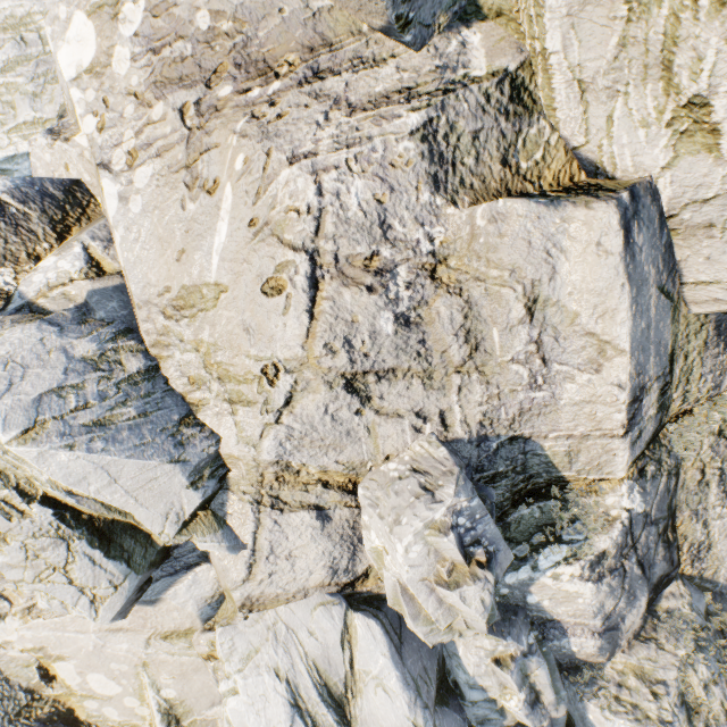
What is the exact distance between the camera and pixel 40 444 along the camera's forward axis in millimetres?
5918

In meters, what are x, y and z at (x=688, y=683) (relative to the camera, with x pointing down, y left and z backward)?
(7.48, -7.61, -8.50)

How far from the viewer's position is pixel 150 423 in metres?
6.58

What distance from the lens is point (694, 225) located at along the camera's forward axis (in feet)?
19.5

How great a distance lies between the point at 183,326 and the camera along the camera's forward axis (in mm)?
6707

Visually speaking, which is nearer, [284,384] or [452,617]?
[284,384]

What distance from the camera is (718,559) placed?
9.52 metres

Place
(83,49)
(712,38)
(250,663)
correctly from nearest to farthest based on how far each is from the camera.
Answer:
(712,38) → (83,49) → (250,663)

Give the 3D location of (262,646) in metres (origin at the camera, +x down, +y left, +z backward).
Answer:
(6.04, 2.14, -7.75)

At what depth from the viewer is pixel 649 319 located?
20.9 feet

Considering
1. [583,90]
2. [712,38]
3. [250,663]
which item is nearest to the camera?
[712,38]

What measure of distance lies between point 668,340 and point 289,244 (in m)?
7.27

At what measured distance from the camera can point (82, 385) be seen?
646 centimetres

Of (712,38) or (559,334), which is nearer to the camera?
(712,38)

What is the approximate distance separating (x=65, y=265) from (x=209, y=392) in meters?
3.74

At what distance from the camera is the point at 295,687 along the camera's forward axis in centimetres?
755

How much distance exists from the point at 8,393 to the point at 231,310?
155 inches

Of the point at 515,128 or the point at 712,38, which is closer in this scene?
the point at 712,38

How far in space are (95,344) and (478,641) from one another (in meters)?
9.82

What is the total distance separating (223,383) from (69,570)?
14.8 ft

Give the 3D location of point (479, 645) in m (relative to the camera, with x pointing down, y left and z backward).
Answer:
(6.05, -2.49, -7.79)

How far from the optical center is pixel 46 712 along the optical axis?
8492mm

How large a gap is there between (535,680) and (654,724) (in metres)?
2.74
